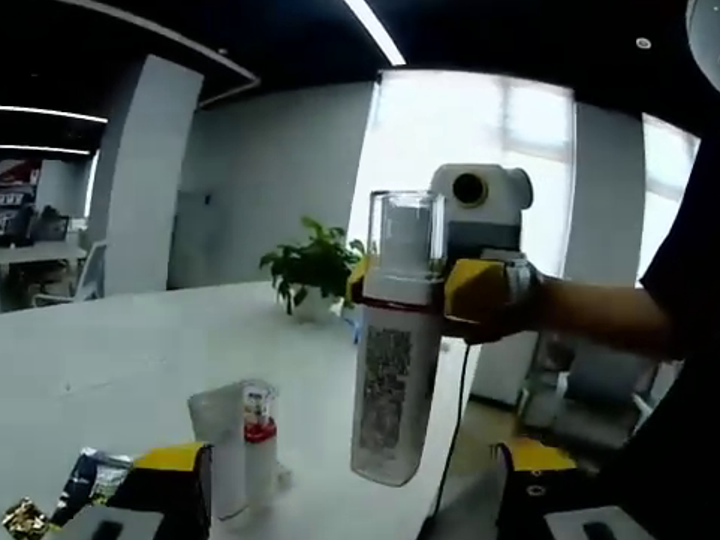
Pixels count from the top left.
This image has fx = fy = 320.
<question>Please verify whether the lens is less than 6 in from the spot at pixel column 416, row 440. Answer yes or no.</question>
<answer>Yes.</answer>
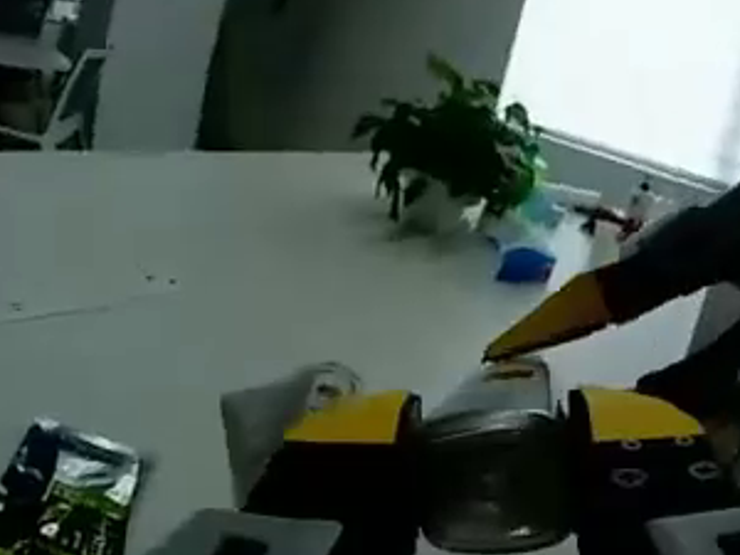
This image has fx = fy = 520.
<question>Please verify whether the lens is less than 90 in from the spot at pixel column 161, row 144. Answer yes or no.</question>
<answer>No.</answer>
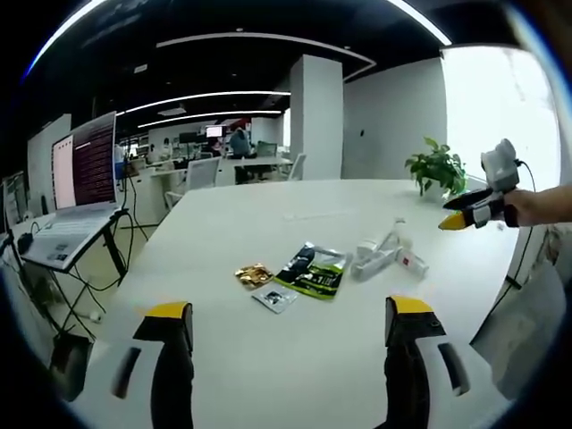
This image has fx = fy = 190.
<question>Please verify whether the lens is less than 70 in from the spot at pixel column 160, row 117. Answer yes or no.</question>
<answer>No.</answer>
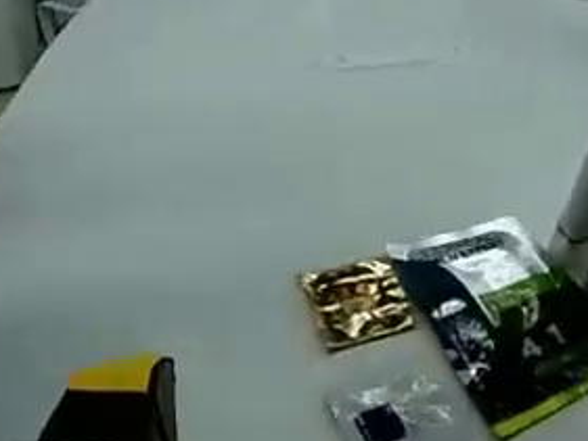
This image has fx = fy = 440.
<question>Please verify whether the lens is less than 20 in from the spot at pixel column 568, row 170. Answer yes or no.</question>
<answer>Yes.</answer>
